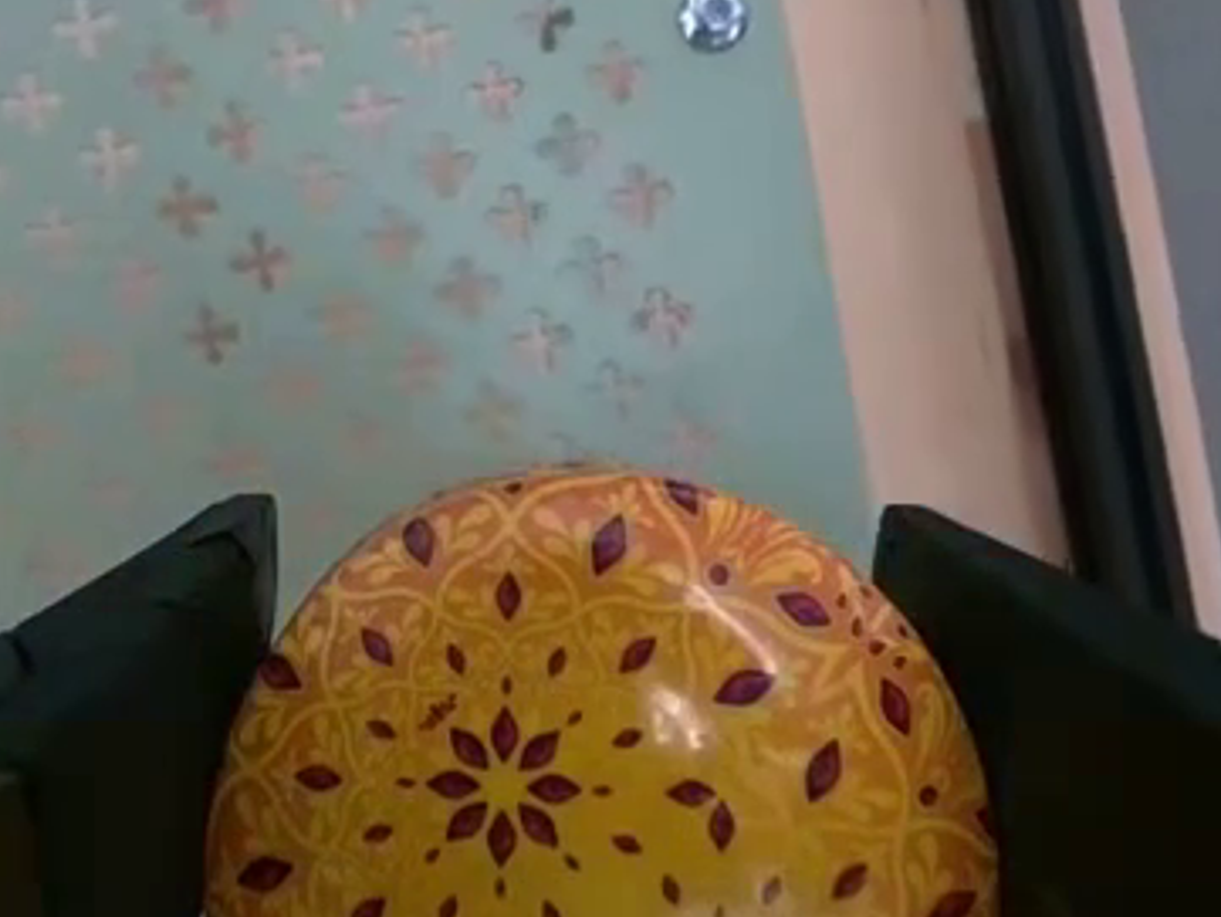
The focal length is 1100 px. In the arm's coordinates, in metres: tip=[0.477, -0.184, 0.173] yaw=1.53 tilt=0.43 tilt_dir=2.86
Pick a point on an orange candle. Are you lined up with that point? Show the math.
Orange candle: pixel (596, 729)
Where the gripper would land: (582, 548)
Error right in the image ≈ -0.006 m
Error up in the image ≈ -0.008 m
Image right, in the arm's axes = (cos(yaw), sin(yaw)) = (cos(1.53), sin(1.53)) = (0.041, 0.999)
Image up, in the arm's axes = (-sin(yaw), cos(yaw)) = (-0.999, 0.041)
Move = error right × image right + error up × image up = -0.006 × (0.041, 0.999) + (-0.008) × (-0.999, 0.041) = (0.008, -0.006) m
New position = tip + move = (0.477, -0.184) + (0.008, -0.006) = (0.485, -0.190) m
Length of the move = √(0.008² + (-0.006)²) = 0.010 m
Lined up (within 0.02 m)? 0.010 < 0.02, so yes
